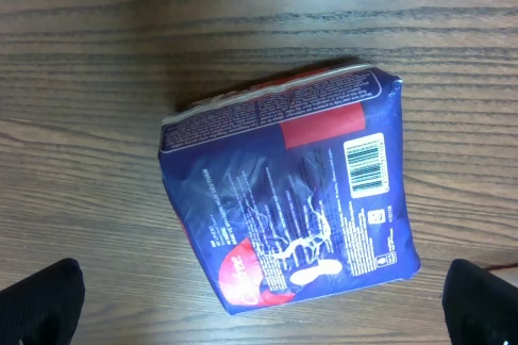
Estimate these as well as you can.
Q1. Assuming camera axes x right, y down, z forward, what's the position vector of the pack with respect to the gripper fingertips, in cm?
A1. (1.2, -3.4, 6.5)

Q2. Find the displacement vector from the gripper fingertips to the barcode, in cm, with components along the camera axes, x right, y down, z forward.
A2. (5.1, -3.7, 6.5)

